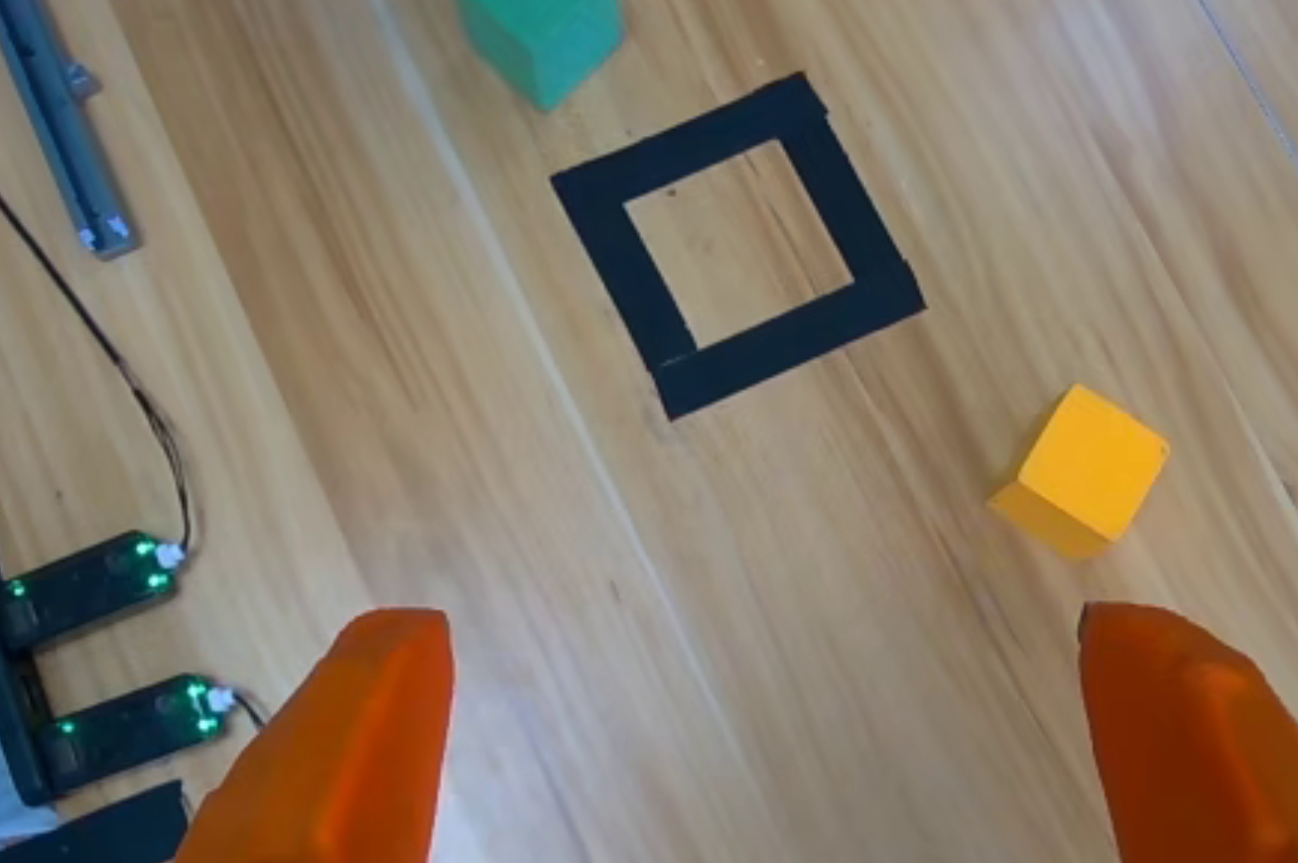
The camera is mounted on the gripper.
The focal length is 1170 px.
Would a 3 inches slot accommodate the yellow cube @ (1097, 459) widthwise?
yes

Would a 7.3 inches slot accommodate the black tape square @ (787, 111) widthwise?
yes

How far are the teal-green cube @ (540, 4) and the black tape square @ (787, 111) from each other?
Looks like 4 inches.

